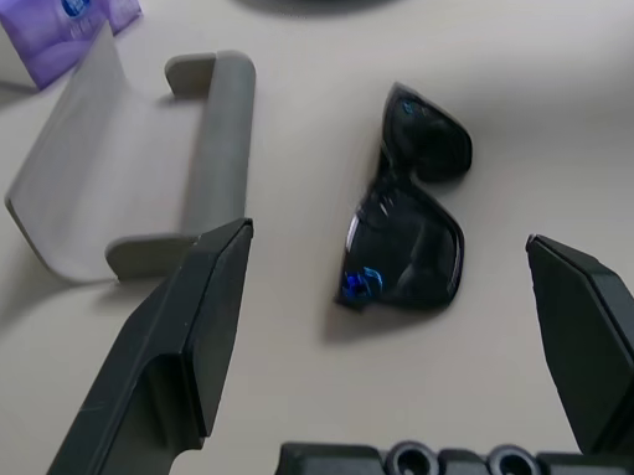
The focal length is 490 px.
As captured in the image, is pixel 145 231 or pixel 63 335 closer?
pixel 63 335

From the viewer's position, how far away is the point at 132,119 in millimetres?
316

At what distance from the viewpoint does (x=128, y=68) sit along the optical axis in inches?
14.44

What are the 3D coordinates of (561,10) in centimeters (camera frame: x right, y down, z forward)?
(20.0, -18.6, 37.9)

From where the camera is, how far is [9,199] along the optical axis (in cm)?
19.6

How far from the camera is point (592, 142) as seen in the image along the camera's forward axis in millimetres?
278

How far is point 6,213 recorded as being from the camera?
27.6 centimetres

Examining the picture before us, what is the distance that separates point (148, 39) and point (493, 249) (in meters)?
0.319

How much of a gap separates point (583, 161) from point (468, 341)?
139mm

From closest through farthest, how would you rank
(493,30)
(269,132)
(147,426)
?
(147,426), (269,132), (493,30)

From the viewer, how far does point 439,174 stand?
257 mm

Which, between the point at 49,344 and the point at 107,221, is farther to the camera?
the point at 107,221

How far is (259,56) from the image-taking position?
1.198 feet

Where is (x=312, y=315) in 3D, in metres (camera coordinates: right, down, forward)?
(-0.002, 0.035, 0.219)

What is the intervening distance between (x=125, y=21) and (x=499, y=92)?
11.91 inches

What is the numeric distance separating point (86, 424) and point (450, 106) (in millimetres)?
290

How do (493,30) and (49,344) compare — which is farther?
(493,30)

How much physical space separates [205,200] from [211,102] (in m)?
0.084

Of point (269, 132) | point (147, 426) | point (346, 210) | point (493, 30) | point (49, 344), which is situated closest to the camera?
point (147, 426)

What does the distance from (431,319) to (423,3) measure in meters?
0.306

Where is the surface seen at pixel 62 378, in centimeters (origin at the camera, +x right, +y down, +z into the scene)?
(-10.5, 5.8, 20.9)

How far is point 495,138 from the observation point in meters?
0.286

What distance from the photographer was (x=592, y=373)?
89 mm
